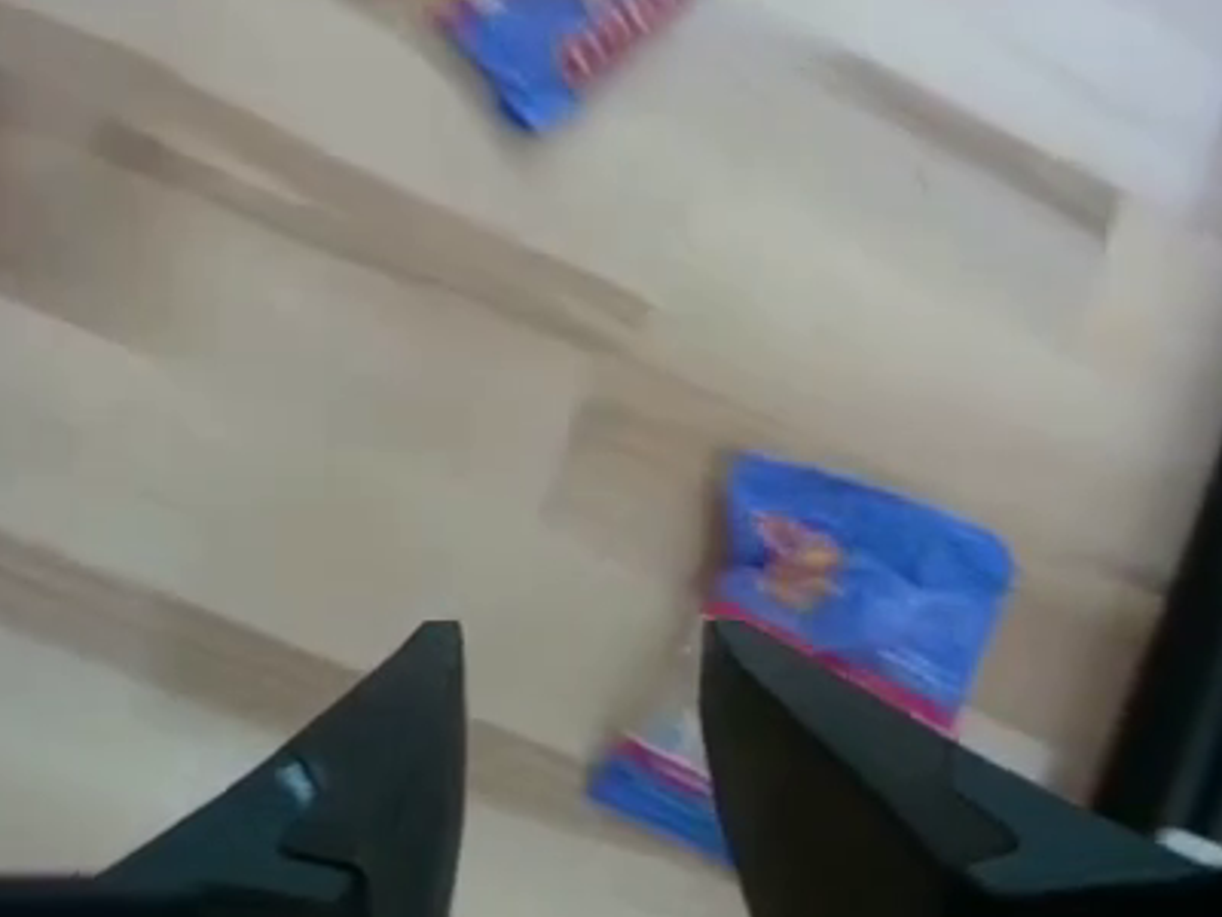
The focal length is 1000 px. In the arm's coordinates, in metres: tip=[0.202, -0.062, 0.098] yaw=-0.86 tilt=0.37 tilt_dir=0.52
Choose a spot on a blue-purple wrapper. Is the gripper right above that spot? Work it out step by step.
Blue-purple wrapper: pixel (859, 585)
Spot straight below the gripper: (526, 588)
Error right in the image ≈ 0.076 m
Error up in the image ≈ 0.001 m
Image right, in the arm's axes = (cos(yaw), sin(yaw)) = (cos(-0.86), sin(-0.86)) = (0.652, -0.758)
Image up, in the arm's axes = (-sin(yaw), cos(yaw)) = (0.758, 0.652)
Move = error right × image right + error up × image up = 0.076 × (0.652, -0.758) + 0.001 × (0.758, 0.652) = (0.050, -0.057) m
Target = tip + move = (0.202, -0.062) + (0.050, -0.057) = (0.252, -0.119) m
Distance to move = √(0.050² + (-0.057)²) = 0.076 m
Lined up (within 0.02 m)? 0.076 ≥ 0.02, so no
